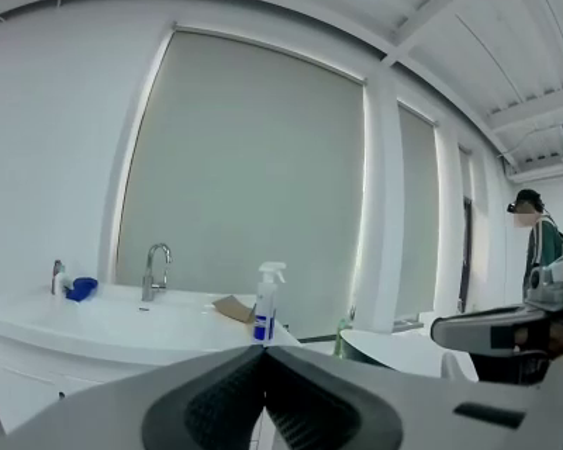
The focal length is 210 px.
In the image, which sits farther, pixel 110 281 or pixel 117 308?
pixel 110 281

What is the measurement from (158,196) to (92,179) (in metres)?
0.346

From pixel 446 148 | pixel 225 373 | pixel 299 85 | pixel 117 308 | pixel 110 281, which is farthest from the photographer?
pixel 446 148

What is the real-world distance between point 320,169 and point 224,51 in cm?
108.9

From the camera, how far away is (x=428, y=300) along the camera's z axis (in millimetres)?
1779

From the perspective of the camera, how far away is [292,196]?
1.330 meters

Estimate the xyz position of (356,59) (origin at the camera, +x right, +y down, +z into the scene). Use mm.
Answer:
(646, -1397, 1525)

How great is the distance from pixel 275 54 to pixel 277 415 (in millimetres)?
1939

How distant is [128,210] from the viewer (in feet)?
3.153

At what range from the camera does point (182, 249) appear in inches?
41.38

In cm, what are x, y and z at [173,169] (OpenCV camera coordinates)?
(-58.7, -31.8, 107.3)

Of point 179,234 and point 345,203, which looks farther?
point 345,203

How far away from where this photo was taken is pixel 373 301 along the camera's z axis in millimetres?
1321

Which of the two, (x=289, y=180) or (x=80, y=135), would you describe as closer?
(x=80, y=135)

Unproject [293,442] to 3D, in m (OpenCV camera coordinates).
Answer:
(0.007, 0.090, 0.062)

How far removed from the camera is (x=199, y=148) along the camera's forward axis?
1136 millimetres

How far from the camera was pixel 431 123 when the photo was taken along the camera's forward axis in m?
2.093

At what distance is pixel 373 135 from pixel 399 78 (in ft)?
2.655

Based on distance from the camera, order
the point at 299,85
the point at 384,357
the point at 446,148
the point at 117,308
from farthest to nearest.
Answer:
1. the point at 446,148
2. the point at 299,85
3. the point at 384,357
4. the point at 117,308

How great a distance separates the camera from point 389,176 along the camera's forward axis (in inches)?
57.27

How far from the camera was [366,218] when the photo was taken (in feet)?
4.977

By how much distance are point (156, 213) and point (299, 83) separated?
1343 mm

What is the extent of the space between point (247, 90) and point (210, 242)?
1.022m
